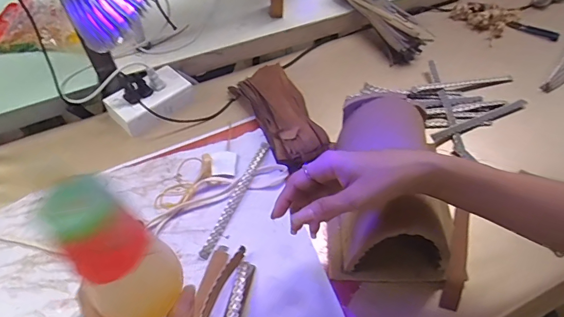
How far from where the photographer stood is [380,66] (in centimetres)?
70.2

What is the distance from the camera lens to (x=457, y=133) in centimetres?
59.3

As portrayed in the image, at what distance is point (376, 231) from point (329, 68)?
0.377m

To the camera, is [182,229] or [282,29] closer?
[182,229]

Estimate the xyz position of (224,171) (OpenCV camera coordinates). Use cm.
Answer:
(-8.3, 1.9, 56.0)

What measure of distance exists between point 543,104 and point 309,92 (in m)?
0.378

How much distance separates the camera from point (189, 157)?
57.7 cm

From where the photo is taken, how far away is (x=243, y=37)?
71.5 centimetres

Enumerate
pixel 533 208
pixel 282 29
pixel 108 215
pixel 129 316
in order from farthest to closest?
pixel 282 29 > pixel 533 208 > pixel 129 316 > pixel 108 215

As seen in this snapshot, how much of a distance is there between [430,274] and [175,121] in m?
0.422

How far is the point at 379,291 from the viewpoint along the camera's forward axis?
461 mm

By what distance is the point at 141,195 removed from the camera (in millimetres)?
539

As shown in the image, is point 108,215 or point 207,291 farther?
point 207,291

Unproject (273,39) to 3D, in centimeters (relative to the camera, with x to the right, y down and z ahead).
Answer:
(-1.6, -21.9, 72.1)

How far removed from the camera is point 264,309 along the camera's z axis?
44.9 cm

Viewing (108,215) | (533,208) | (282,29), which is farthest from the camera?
(282,29)

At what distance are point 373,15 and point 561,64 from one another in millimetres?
336

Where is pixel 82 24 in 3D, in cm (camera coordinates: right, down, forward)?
(-11.6, -7.8, 22.7)

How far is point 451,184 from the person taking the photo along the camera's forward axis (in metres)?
0.361

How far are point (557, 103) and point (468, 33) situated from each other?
0.212 meters

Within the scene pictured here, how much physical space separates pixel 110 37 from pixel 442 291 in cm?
42.9

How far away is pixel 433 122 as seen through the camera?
0.615m
